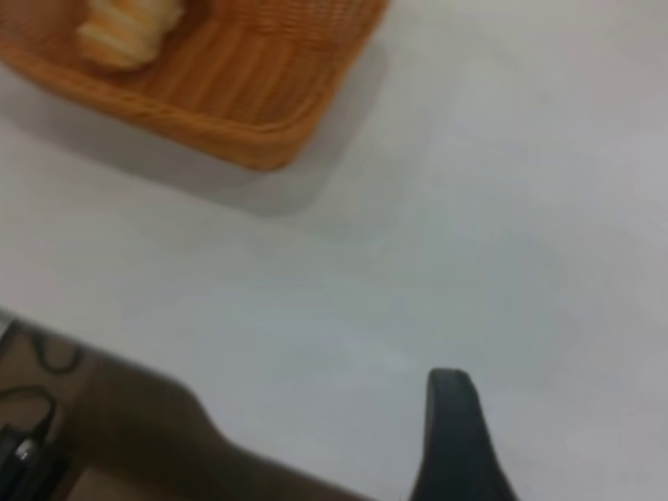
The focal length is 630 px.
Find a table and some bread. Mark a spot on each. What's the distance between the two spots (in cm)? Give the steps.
Table: pixel (501, 208), depth ≈ 50.1 cm
Bread: pixel (126, 31), depth ≈ 50.7 cm
Offset in the image plane ≈ 32.7 cm
Depth offset = 50.7 - 50.1 = 0.6 cm
Straight-line distance = sqrt(offset in the image plane^2 + depth offset^2) = sqrt(32.7^2 + 0.6^2) = 32.7 cm
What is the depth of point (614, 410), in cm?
42.9
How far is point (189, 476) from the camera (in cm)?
129.0
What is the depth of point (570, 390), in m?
0.435
